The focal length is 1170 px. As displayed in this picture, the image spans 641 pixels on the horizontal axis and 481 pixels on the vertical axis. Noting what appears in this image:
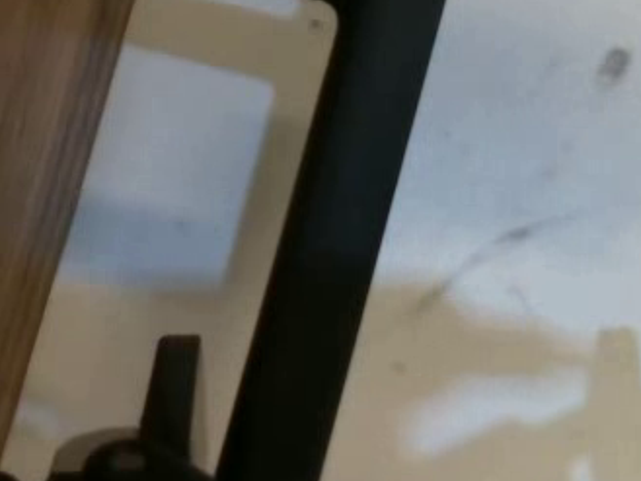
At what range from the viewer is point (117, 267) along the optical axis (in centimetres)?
24.5

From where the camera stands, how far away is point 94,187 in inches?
9.65

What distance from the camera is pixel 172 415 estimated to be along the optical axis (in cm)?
14.7

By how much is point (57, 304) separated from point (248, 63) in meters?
0.065

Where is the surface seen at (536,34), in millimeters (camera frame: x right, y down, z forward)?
(46, -44, 252)

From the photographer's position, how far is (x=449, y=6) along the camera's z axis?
0.252 m

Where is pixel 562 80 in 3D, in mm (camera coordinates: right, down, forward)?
(51, -34, 252)

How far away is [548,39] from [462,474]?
0.093m

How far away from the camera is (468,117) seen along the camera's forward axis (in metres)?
0.250

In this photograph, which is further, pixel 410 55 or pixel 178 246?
pixel 178 246

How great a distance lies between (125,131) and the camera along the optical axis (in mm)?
246

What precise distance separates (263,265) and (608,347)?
73mm

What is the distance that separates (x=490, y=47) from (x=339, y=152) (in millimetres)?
94

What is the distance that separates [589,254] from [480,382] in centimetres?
3.5

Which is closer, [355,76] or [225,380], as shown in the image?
[355,76]

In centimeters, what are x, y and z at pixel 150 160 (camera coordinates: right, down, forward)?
(-3.6, -1.7, 24.6)

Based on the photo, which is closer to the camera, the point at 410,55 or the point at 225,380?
the point at 410,55

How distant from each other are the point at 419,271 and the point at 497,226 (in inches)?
0.74

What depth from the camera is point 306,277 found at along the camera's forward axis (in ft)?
0.563

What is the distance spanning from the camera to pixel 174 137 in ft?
0.809

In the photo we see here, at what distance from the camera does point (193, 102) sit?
0.247 metres
